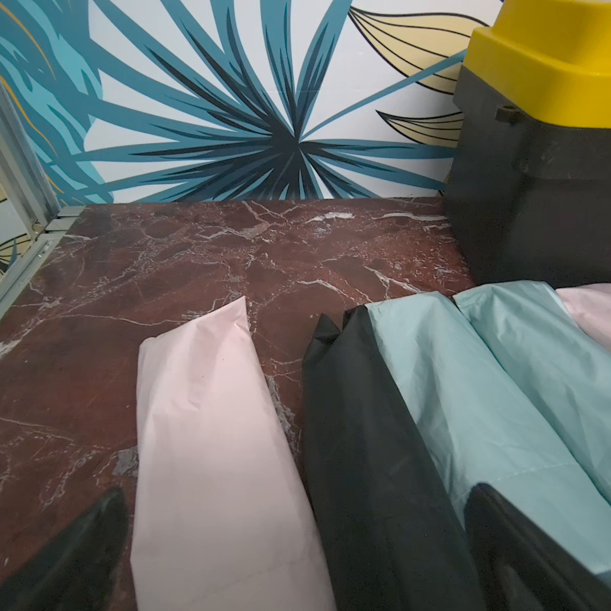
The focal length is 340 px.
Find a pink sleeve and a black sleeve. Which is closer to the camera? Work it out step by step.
Pink sleeve: pixel (213, 424), depth ~ 18.8 cm
Black sleeve: pixel (365, 424), depth ~ 16.1 cm
Depths: 16.1 < 18.8
Answer: black sleeve
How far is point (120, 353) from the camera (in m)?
0.251
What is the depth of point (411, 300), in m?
0.250
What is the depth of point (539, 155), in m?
0.207
